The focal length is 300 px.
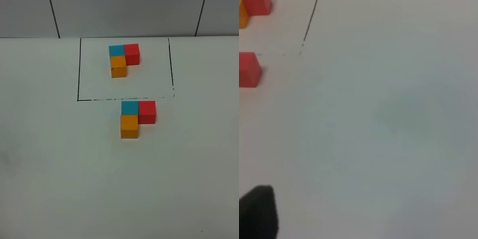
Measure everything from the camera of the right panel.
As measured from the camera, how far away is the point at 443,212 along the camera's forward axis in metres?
0.33

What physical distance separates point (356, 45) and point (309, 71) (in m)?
0.09

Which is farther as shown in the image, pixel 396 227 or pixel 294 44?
pixel 294 44

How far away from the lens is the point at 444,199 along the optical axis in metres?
0.33

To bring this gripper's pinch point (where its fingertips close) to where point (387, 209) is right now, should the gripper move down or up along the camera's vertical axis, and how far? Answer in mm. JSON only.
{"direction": "down", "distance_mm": 67}

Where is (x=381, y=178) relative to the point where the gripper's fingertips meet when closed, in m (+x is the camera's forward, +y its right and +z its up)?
(0.235, 0.018, -0.038)

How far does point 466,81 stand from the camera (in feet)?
1.43

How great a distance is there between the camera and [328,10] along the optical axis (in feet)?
1.84

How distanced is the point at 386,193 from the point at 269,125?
18.4 cm

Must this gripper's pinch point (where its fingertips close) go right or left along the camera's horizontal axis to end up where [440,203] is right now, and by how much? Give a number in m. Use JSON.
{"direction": "right", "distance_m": 0.082}

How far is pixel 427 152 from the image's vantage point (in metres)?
0.37

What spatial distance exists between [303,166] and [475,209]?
205 mm

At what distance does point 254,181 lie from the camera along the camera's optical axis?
0.36m

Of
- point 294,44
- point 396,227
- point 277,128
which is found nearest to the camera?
point 396,227

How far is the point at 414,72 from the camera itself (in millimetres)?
453

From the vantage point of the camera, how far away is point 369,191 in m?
0.34

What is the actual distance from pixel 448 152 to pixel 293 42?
0.31m

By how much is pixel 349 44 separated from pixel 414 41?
0.358ft

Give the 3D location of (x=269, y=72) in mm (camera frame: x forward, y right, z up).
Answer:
(473, -137, 73)

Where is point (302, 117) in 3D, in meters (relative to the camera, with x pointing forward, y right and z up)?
(0.416, -0.078, 0.002)

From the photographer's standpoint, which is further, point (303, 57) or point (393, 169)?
point (303, 57)

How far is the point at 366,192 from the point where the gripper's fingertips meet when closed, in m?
0.23

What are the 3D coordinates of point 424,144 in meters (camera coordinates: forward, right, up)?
(0.378, 0.083, -0.032)

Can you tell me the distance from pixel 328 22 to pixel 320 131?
23.4 centimetres

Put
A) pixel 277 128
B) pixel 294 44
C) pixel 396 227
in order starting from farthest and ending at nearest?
pixel 294 44
pixel 277 128
pixel 396 227

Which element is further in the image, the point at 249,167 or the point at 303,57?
the point at 303,57

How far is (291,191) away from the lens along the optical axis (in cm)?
35.2
